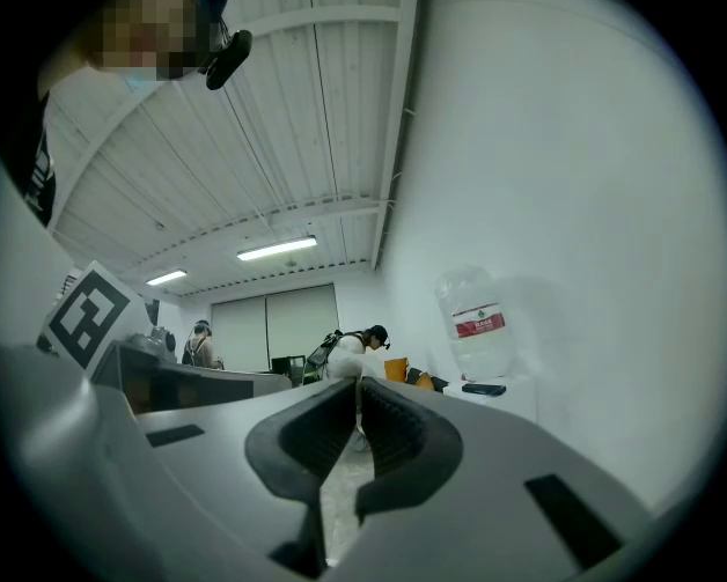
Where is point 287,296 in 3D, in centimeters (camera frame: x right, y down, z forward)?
(-174.2, 13.3, 384.3)

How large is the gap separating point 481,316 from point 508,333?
14.8 centimetres

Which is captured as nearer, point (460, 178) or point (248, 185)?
point (460, 178)

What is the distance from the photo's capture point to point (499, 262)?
68.7cm

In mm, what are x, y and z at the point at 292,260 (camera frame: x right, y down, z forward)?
(-1143, -484, 2679)

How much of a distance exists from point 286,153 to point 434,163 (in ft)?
4.467

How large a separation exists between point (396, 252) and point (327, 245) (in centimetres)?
132.4

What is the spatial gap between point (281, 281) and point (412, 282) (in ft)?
9.937

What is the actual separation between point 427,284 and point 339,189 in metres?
1.509

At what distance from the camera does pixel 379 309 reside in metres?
3.536

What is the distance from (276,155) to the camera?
1.351m

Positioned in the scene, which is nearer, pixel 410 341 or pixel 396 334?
pixel 410 341

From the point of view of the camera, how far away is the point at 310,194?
193.2 cm

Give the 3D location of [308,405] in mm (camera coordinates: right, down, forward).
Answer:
(-24, 49, 66)

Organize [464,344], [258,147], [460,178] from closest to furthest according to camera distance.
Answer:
1. [464,344]
2. [460,178]
3. [258,147]

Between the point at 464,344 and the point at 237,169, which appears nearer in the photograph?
the point at 464,344

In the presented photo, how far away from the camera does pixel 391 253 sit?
270.7 centimetres

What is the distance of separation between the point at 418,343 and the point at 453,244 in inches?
52.10

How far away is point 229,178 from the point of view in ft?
4.623

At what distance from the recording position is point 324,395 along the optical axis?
7.9 cm

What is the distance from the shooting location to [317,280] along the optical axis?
3.792 m

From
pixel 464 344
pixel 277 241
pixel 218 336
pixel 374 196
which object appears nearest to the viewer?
pixel 464 344

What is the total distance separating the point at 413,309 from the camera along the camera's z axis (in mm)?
2042
